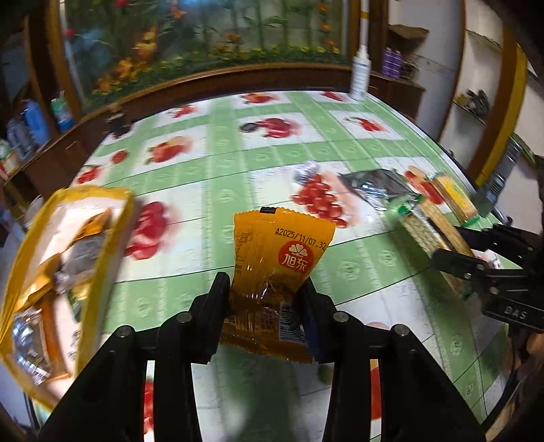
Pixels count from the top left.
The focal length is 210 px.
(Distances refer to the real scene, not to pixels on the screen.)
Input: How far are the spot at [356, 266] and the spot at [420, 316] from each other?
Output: 87 mm
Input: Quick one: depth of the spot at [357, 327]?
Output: 71 mm
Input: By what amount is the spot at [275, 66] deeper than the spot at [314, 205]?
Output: 705 mm
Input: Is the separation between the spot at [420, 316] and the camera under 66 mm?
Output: no
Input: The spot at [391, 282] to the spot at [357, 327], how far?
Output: 132 mm
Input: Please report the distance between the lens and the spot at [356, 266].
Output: 184 mm
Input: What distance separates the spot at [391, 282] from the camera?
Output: 170 mm
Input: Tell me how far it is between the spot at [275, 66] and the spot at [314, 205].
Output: 1112 mm
